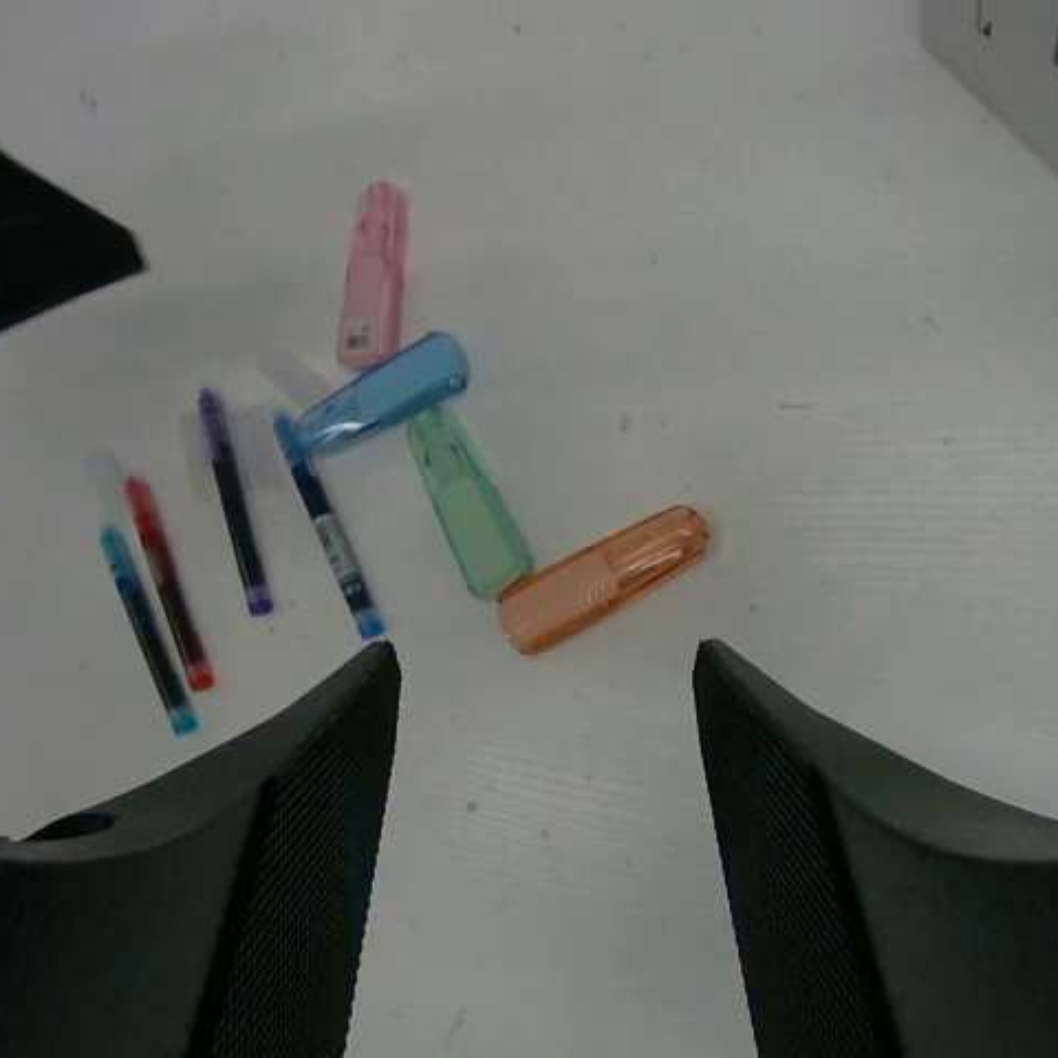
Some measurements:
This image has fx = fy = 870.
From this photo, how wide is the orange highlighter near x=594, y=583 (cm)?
I'd estimate 2.4 cm.
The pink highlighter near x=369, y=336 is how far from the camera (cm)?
37.1 cm, roughly.
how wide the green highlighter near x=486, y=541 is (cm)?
Something like 2.6 cm.
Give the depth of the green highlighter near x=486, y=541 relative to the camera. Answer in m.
It's about 0.339 m away.
